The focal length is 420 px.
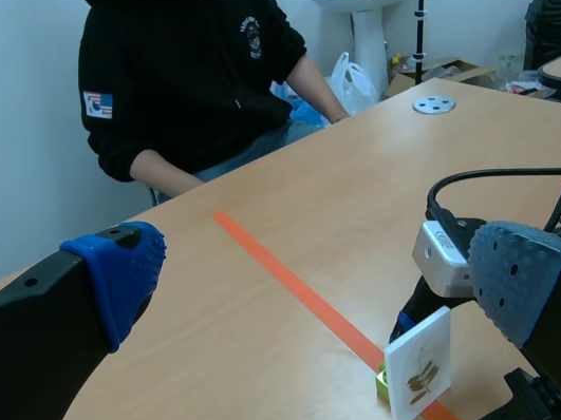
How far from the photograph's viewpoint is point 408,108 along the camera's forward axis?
0.79m

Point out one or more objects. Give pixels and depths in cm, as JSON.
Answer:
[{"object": "card", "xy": [419, 365], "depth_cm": 28.6}]

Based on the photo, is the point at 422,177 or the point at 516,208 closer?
the point at 516,208

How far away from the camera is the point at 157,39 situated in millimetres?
820

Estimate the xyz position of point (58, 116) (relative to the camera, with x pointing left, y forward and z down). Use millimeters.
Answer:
(486, 913, -205)

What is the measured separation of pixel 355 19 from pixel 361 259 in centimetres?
213.5

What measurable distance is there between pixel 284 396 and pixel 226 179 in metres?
0.40

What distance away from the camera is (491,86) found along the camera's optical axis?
2.16 meters

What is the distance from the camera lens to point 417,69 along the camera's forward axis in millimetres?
1711

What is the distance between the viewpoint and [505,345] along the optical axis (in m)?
0.36

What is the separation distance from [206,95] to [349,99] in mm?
1281

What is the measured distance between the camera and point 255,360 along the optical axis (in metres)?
0.39

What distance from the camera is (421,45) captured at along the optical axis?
1652mm

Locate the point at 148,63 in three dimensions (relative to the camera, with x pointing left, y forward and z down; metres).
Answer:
(0.260, 0.825, -0.289)

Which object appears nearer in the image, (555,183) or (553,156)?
(555,183)

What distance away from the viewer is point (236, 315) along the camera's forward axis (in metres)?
0.44

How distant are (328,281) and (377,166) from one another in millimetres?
251

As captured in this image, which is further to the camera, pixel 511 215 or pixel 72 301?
pixel 511 215
